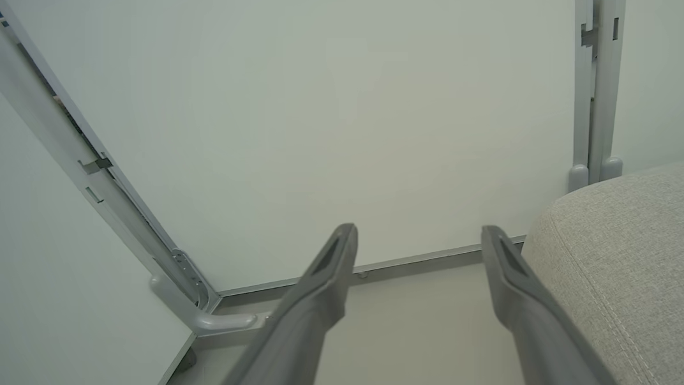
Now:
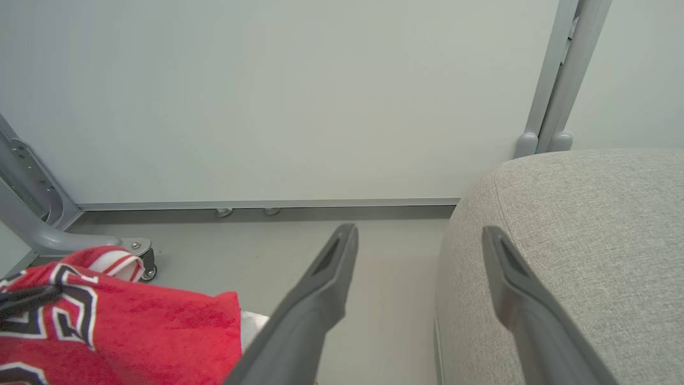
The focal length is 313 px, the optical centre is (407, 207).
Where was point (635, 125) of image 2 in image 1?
[683, 135]
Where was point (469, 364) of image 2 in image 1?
hidden
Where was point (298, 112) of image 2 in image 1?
[377, 189]
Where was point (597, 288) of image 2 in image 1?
[648, 286]
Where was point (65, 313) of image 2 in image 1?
hidden
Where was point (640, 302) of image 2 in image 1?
out of view
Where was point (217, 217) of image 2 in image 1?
hidden
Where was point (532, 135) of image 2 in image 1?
[581, 166]
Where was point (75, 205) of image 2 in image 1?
[216, 293]
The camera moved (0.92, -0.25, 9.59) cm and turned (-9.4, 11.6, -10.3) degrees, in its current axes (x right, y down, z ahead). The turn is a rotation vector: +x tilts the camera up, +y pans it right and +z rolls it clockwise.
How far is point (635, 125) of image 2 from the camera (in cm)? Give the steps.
Same point in image 1: (683, 135)
Lens distortion: too large to triangulate
Depth by eye ≈ 59.6 cm
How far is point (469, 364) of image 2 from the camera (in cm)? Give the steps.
Same point in image 1: hidden, so can't triangulate
Depth by eye ≈ 25.0 cm
